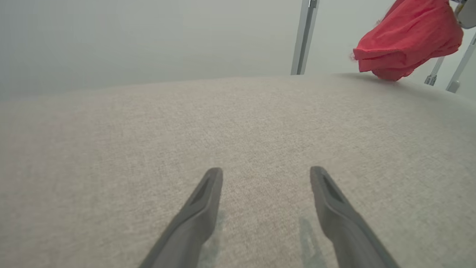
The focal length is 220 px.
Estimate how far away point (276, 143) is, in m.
0.175
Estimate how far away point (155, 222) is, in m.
0.107
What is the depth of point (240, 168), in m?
0.146
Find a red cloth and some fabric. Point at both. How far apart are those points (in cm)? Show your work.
Red cloth: pixel (417, 35), depth ~ 33.8 cm
Fabric: pixel (98, 156), depth ~ 14.0 cm
Offset in the image plane ~ 39.0 cm
Depth offset = 33.8 - 14.0 = 19.8 cm
Straight-line distance = sqrt(offset in the image plane**2 + depth offset**2) = sqrt(39.0**2 + 19.8**2) = 43.7 cm
